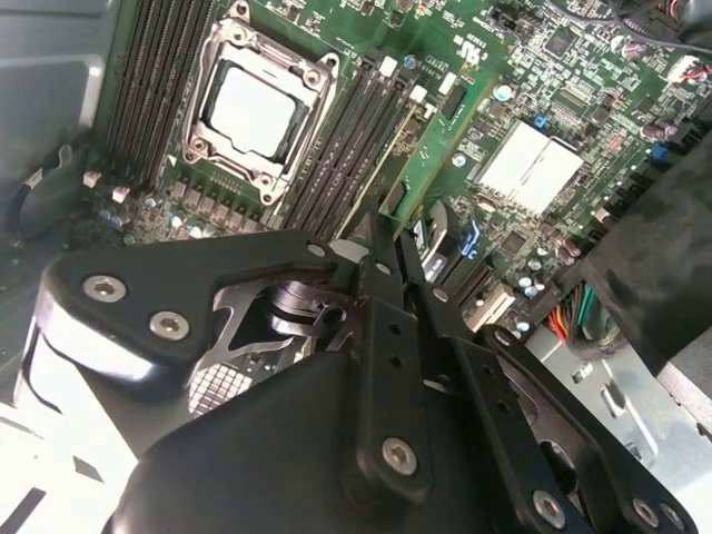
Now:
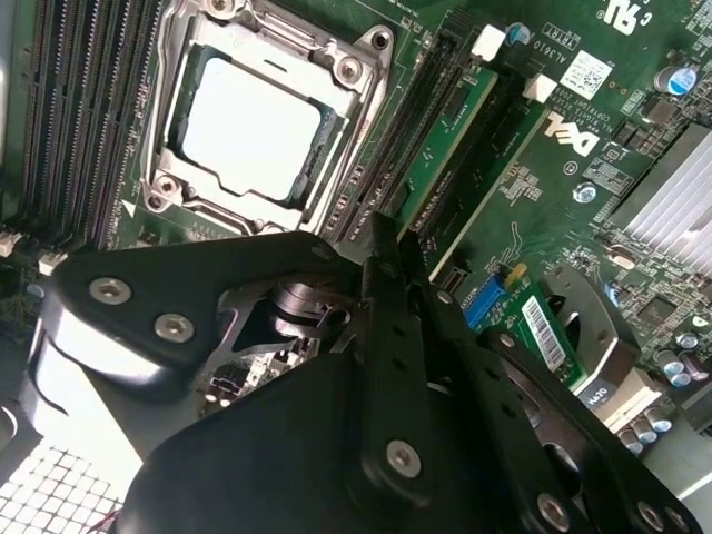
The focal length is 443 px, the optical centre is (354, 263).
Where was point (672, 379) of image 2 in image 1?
[525, 291]
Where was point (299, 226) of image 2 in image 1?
[281, 176]
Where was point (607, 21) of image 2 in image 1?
[463, 56]
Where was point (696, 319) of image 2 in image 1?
[539, 250]
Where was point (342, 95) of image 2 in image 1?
[308, 93]
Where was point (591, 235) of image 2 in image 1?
[466, 188]
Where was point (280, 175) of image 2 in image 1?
[270, 141]
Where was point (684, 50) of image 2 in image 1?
[508, 75]
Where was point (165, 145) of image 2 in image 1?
[199, 119]
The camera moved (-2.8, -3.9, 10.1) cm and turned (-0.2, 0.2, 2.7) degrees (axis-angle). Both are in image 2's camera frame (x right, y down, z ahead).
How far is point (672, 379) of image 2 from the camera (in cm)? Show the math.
In image 1: (525, 291)
Lens distortion: small
Corrected for the turn = (525, 291) rotated by (0.2, -0.2, -2.7) degrees = (524, 281)
Shift in x = 524 - 672 = -148 px
Pixels from centre = 524 - 354 = 170 px
Depth = (focal length * move right - pixels from centre * move ahead) / shift = (443 * (-2.8) - 170 * 10.1) / (-148) = (-1240.4 - 1717) / (-148) = -2957.4 / (-148) = 20.0 cm
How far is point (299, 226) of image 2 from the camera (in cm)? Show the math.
In image 1: (281, 176)
Lens distortion: small
Corrected for the turn = (281, 176) rotated by (0.2, -0.2, -2.7) degrees = (275, 178)
Shift in y = 178 - 226 = -48 px
Pixels from centre = 178 - 263 = -85 px
Depth = (focal length * move down - pixels from centre * move ahead) / shift = (443 * (-3.9) - (-85) * 10.1) / (-48) = (-1727.7 - (-858.5)) / (-48) = -869.2 / (-48) = 18.1 cm
